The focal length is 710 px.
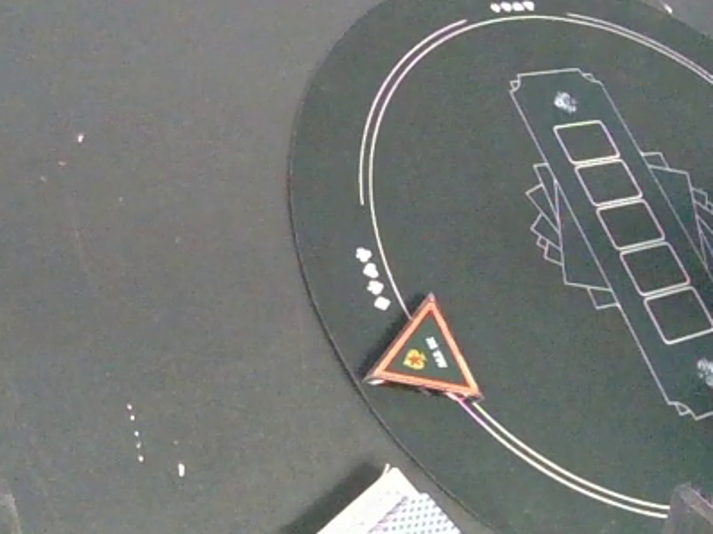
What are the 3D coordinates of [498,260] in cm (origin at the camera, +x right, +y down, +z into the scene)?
(9.1, -0.4, 45.4)

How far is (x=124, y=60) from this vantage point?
1.463ft

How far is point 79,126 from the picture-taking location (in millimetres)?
416

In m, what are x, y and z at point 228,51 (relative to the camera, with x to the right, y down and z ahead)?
(-0.086, -0.144, 0.473)

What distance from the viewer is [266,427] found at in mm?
366

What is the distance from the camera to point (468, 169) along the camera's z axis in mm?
482

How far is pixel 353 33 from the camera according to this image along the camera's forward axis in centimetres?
51.2

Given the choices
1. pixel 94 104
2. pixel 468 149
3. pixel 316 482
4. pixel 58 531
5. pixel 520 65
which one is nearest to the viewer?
pixel 58 531

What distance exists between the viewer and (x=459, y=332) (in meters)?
0.423

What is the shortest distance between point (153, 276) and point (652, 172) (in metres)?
0.370

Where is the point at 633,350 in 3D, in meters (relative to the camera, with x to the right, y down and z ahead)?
(0.176, 0.053, 0.451)

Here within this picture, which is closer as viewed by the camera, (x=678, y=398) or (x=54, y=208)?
(x=54, y=208)

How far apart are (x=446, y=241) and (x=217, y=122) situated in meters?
0.163

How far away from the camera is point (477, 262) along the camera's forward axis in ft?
1.472

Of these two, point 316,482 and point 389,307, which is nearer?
point 316,482

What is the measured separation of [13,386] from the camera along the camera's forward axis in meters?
0.339

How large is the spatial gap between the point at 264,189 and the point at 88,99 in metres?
0.120

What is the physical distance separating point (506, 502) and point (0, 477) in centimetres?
25.7

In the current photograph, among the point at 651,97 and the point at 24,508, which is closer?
the point at 24,508

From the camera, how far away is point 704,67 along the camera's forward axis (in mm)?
608

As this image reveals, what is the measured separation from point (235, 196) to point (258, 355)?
0.102m

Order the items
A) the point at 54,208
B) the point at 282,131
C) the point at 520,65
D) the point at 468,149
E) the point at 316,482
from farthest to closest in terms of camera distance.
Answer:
the point at 520,65
the point at 468,149
the point at 282,131
the point at 54,208
the point at 316,482

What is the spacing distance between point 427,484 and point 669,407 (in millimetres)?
171
